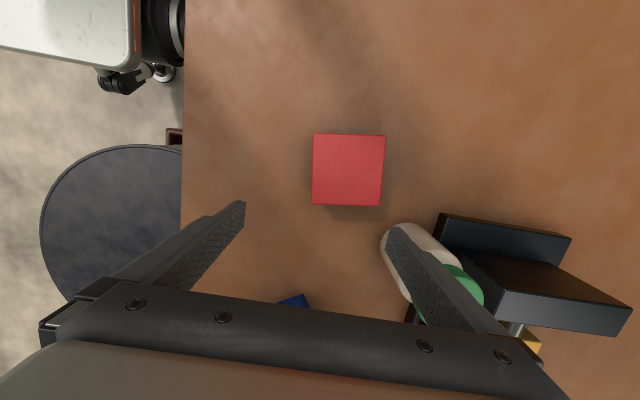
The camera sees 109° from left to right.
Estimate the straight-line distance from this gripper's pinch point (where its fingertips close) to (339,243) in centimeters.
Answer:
6.8

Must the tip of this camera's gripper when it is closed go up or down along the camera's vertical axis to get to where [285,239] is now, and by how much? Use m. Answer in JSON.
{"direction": "down", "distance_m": 0.021}

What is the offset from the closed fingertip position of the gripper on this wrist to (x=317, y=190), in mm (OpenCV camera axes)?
(0, -32, -10)

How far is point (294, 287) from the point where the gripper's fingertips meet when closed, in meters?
0.113

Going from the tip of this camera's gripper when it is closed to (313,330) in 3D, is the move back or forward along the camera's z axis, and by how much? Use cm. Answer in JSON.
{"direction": "back", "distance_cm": 14.1}

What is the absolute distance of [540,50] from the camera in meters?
0.214

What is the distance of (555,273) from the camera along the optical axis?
223mm

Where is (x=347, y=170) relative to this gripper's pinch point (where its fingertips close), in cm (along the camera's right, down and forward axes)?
(2.5, -4.8, -1.5)

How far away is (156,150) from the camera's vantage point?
462 millimetres

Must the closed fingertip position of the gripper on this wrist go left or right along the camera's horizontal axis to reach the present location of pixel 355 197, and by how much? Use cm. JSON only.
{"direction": "right", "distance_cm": 3.3}

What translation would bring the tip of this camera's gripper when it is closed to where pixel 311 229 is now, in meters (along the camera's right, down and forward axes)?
(-0.007, 0.010, 0.053)

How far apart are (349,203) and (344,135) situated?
57 millimetres

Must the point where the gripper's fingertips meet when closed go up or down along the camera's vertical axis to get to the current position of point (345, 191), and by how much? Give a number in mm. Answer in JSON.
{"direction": "up", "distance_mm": 31}

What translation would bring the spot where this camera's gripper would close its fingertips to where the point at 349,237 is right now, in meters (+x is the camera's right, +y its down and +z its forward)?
(0.036, 0.019, 0.056)

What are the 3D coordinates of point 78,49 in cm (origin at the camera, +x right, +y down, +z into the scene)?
(-33.4, -20.8, 32.0)

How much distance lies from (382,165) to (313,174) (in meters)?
0.058

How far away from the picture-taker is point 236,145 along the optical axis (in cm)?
23.5

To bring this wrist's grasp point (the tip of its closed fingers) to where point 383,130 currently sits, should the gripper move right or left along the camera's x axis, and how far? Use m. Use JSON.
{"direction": "right", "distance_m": 0.066}

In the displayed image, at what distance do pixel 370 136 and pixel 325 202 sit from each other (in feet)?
0.215

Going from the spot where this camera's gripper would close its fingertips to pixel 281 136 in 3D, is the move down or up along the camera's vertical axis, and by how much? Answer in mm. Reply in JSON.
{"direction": "up", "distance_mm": 87}
